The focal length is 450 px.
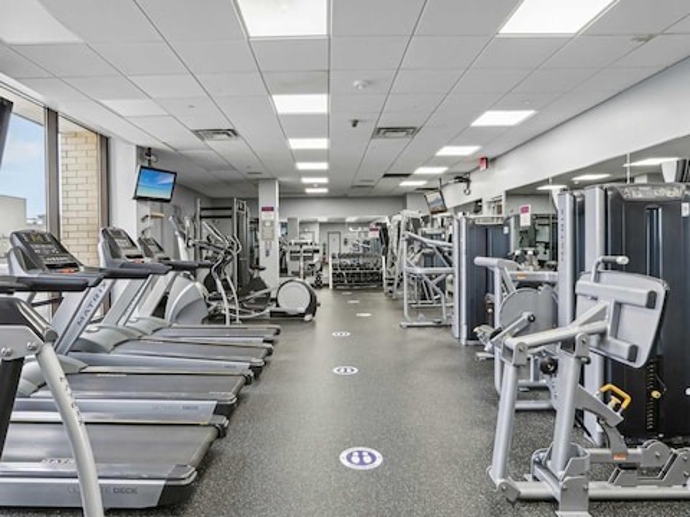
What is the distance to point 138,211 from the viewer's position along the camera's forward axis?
6.91 meters

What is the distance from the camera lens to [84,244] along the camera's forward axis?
6.44 metres

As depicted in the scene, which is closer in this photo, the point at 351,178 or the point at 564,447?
the point at 564,447

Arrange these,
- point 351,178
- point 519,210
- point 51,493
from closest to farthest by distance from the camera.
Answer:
point 51,493, point 519,210, point 351,178

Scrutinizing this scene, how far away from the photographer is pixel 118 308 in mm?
4379

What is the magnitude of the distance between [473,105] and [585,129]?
1650 mm

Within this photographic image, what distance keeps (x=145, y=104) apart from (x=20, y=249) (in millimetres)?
2739

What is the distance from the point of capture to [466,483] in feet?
7.21

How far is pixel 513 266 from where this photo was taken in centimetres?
383

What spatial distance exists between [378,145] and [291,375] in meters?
4.77

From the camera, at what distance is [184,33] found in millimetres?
3427

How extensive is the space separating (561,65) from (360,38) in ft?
6.76

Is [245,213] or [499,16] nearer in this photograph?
[499,16]

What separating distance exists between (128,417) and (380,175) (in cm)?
891

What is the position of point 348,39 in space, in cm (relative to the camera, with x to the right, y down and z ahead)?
(2, -178, 362)

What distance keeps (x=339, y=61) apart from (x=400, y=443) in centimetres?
320

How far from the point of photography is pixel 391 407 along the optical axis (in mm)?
3194

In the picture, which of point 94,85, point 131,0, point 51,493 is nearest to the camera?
point 51,493

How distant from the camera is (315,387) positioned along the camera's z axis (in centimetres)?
364

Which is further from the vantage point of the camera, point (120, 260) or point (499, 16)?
point (120, 260)

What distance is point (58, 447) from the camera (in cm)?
223

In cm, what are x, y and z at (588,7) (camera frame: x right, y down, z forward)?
(175, -181, 330)

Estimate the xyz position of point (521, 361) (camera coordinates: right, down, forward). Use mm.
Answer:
(676, 395, 1786)
